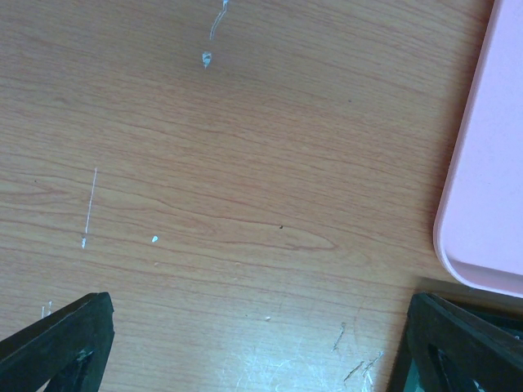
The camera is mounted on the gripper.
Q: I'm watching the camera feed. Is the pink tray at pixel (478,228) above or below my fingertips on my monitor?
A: Above.
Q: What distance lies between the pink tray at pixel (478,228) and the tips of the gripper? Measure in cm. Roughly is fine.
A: Roughly 17 cm.
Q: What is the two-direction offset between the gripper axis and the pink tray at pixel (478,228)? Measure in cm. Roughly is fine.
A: Right by 14 cm; down by 3 cm.
